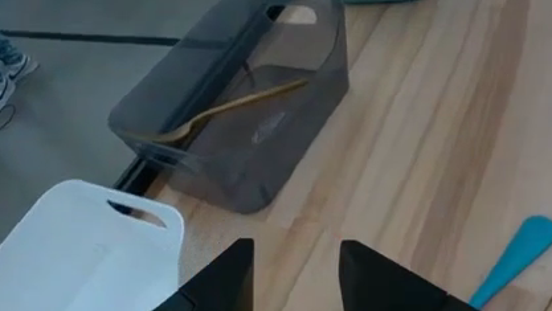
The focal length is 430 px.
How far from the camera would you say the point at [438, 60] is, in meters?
0.405 m.
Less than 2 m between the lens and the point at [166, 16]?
No.
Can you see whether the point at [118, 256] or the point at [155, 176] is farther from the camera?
The point at [155, 176].
